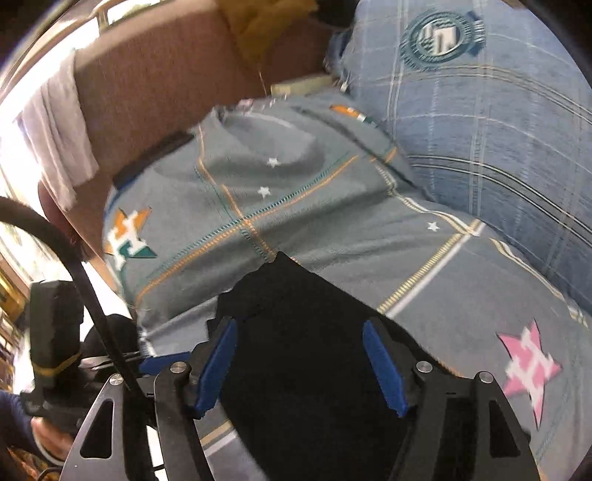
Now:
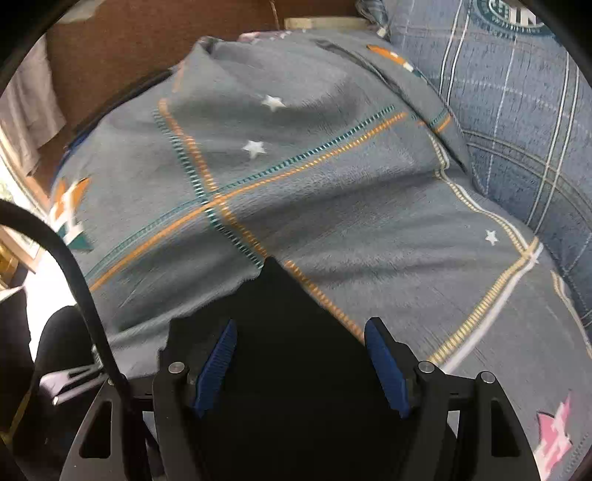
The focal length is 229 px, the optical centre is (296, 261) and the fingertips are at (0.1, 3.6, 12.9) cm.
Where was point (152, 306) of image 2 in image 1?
[200, 294]
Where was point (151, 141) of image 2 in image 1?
[195, 186]
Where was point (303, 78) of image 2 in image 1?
[288, 142]
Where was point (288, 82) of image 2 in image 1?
[280, 147]
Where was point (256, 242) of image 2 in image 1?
[269, 249]
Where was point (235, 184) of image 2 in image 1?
[255, 213]
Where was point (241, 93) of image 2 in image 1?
[252, 156]
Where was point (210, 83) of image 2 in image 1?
[231, 150]
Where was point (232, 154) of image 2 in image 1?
[251, 195]
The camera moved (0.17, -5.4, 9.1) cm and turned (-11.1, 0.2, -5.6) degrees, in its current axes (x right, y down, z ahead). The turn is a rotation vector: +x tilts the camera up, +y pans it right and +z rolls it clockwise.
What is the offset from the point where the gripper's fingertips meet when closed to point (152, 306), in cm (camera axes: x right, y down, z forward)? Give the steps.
Match in image 1: (200, 294)
Lens distortion: too large to triangulate
Depth by eye ≈ 15.0 cm
Right of the camera ≈ -11.3 cm
Down from the camera ≈ 3.4 cm
Offset = (right, down, depth) - fingertips = (-11.3, 3.4, 15.0) - (0.1, 3.6, 12.9) = (-11.4, -0.2, 2.1) cm
Between the fingers? no
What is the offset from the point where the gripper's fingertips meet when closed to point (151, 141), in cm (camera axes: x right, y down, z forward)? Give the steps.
Match in image 1: (195, 186)
Lens distortion: too large to triangulate
Depth by eye ≈ 12.9 cm
Right of the camera ≈ -10.9 cm
Down from the camera ≈ -9.1 cm
Offset = (right, down, depth) - fingertips = (-10.9, -9.1, 12.9) - (0.1, 3.6, 12.9) = (-11.0, -12.7, 0.0) cm
Between the fingers? no
